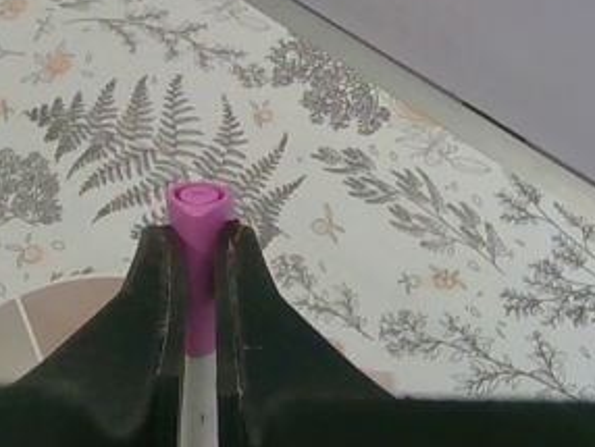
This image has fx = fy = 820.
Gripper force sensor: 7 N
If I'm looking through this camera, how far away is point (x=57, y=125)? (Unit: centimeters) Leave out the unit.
43.6
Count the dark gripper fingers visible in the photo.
Two fingers
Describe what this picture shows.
A dark gripper holds a pen-like object with a pink top and a white body above a pale surface printed with ferns, leafy sprigs and small orange flowers.
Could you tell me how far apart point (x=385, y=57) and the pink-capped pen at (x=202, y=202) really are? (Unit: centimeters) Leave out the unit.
37.0
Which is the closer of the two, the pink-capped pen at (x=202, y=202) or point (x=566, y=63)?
pink-capped pen at (x=202, y=202)
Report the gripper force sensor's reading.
7 N
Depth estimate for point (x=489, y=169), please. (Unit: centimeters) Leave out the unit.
43.4
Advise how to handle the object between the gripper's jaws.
Keep a gentle, steady grip on its sides so it doesn't slip or come apart.
